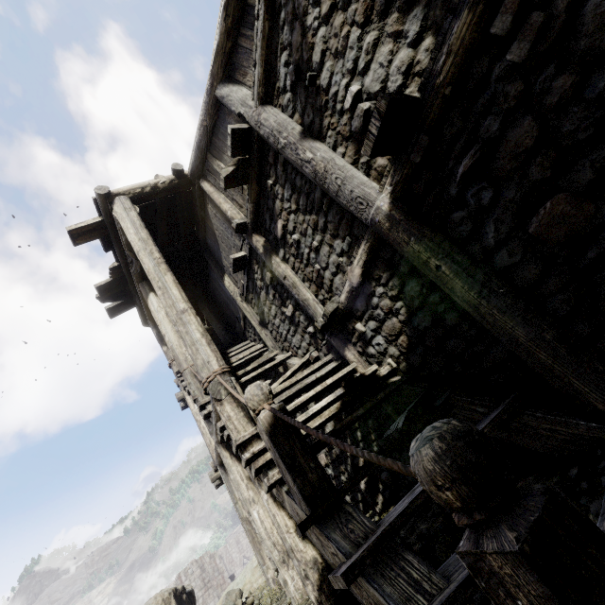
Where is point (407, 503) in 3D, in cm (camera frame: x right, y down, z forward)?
(74, 142, 213)

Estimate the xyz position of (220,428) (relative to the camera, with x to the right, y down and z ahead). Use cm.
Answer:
(-123, 190, 455)

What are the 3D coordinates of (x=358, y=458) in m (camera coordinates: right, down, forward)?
(1.13, 3.14, 6.06)

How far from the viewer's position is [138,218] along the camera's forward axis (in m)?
6.48

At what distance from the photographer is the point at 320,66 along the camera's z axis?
3.50 meters

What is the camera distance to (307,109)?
12.9ft

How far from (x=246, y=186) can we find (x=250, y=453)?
4874 mm

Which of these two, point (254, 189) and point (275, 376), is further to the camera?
point (275, 376)

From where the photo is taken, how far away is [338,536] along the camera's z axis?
2.21 m

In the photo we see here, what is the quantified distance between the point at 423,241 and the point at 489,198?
0.66 metres

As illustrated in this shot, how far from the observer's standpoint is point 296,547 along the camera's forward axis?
3451 millimetres

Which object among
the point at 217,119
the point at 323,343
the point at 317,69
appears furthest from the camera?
the point at 217,119

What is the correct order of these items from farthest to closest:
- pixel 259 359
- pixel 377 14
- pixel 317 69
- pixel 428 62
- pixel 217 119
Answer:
pixel 259 359, pixel 217 119, pixel 317 69, pixel 377 14, pixel 428 62

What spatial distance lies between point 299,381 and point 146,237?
13.7 feet

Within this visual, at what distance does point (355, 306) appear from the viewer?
14.9ft

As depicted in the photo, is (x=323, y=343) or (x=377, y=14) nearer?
(x=377, y=14)

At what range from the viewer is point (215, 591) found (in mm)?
25875

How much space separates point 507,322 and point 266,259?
4544 mm

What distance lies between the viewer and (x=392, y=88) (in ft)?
9.49

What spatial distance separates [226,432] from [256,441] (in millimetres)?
484

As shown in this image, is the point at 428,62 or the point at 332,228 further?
the point at 332,228

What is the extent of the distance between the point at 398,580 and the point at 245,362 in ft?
21.4

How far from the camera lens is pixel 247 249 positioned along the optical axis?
6.96 m
